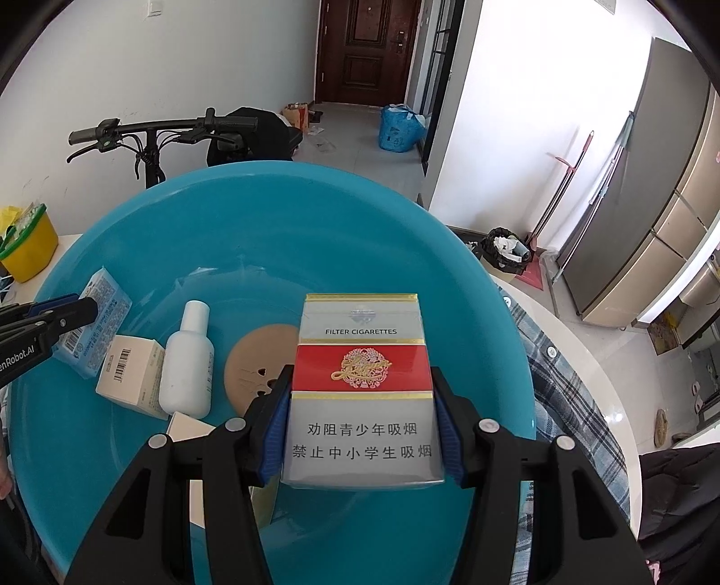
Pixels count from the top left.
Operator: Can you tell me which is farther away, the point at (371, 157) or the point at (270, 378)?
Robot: The point at (371, 157) is the farther one.
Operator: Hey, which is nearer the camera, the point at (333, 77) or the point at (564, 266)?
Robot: The point at (564, 266), I think.
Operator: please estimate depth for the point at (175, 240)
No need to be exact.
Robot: 0.2 metres from the camera.
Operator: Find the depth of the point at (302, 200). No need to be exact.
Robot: I'd say 0.2 metres.
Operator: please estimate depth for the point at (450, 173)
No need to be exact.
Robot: 1.2 metres.
